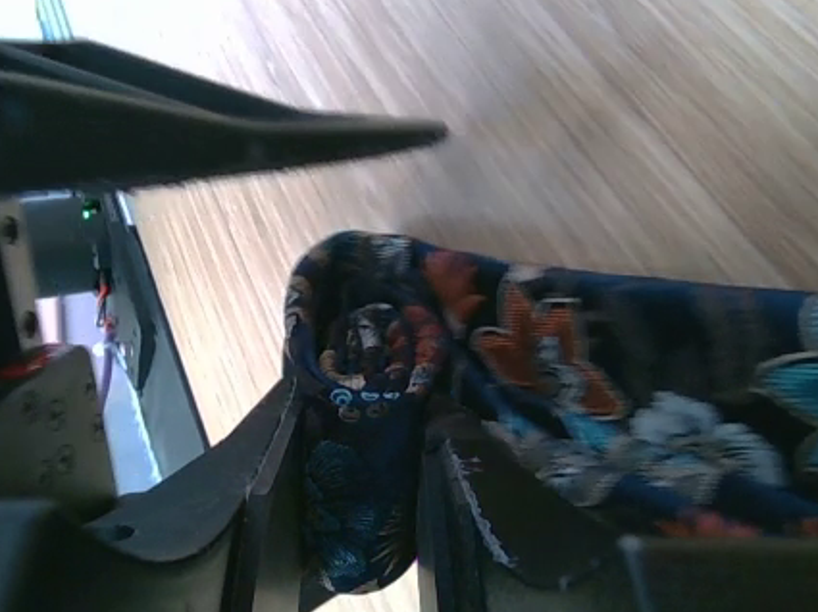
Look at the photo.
Where does the navy floral fabric necktie sit laterally compared with the fingertips? (in inches)
Answer:
1.8 right
